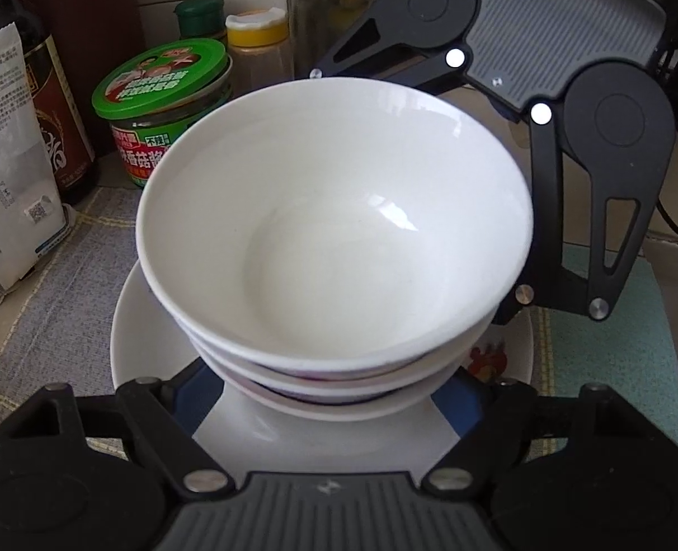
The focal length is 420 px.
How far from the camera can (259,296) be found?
135 mm

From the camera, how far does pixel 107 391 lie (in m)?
0.187

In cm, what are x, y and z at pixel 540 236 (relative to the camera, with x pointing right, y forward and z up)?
(6.8, 12.9, 1.3)

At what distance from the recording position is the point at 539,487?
2.18 inches

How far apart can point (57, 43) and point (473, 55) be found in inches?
11.13

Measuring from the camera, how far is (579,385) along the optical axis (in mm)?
191

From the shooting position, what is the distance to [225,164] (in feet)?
0.443

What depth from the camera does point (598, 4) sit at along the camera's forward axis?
0.097m

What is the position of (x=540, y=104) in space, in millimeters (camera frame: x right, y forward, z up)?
(69, 121, 57)

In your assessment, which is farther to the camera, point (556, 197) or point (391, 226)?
point (391, 226)

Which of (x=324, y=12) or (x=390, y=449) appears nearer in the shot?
(x=390, y=449)

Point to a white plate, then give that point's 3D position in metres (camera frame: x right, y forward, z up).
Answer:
(137, 331), at (-0.088, 0.167, -0.025)

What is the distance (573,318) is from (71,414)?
0.243 metres

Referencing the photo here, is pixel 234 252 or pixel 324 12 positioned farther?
pixel 324 12

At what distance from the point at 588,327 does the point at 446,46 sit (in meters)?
0.175

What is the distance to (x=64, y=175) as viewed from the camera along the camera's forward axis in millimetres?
255

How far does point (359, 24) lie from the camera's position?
156 mm

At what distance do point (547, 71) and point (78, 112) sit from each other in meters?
0.307
